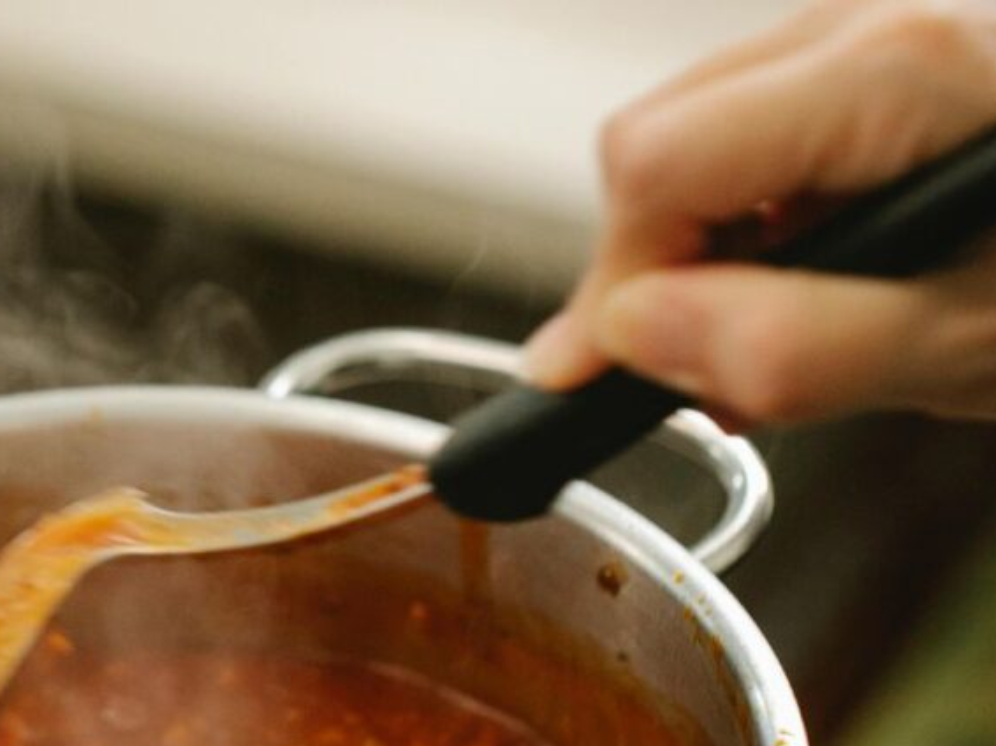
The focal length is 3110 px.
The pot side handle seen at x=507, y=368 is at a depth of 61 centimeters.
